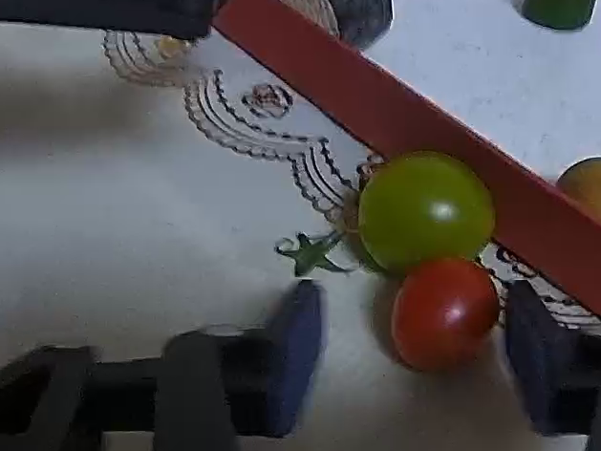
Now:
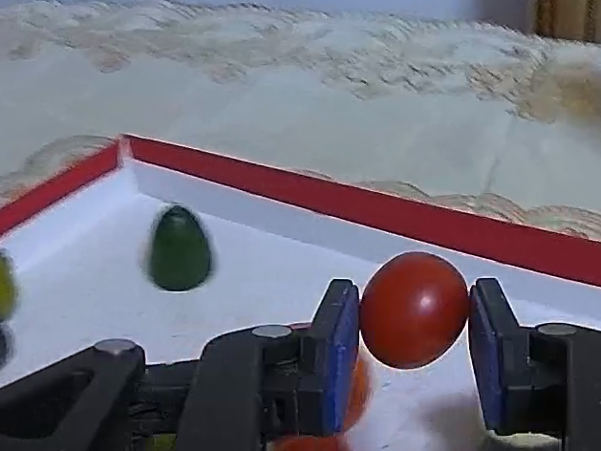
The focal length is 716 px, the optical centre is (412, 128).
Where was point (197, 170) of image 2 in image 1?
out of view
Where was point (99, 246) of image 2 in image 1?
out of view
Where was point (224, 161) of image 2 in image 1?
out of view
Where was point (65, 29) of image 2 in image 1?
out of view
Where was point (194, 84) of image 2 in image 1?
out of view
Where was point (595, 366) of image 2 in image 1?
on the gripper
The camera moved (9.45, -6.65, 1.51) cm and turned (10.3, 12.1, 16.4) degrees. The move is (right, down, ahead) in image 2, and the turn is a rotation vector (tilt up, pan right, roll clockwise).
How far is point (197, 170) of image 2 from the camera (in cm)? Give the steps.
Match in image 1: out of view, so can't triangulate
Depth by eye ≈ 36.3 cm
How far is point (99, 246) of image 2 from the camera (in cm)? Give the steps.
Match in image 1: out of view, so can't triangulate
Depth by eye ≈ 33.5 cm
